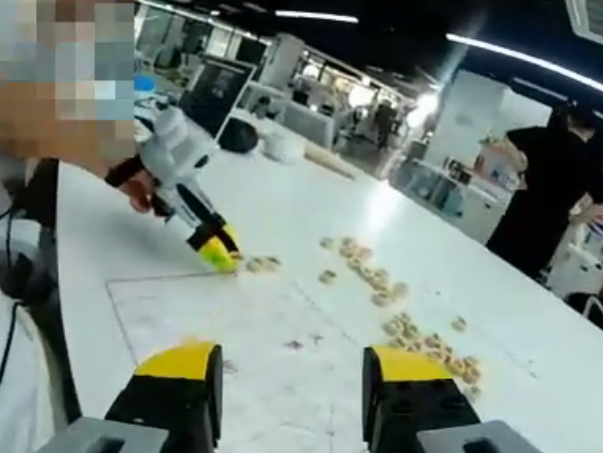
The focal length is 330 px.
The estimated depth of the spot at pixel (187, 283) from the camera is 378 millimetres.
The vector from the spot at pixel (245, 19) to the spot at pixel (187, 283) has a length of 5639 millimetres.
The spot at pixel (234, 374) has a depth from the camera of 287 millimetres.
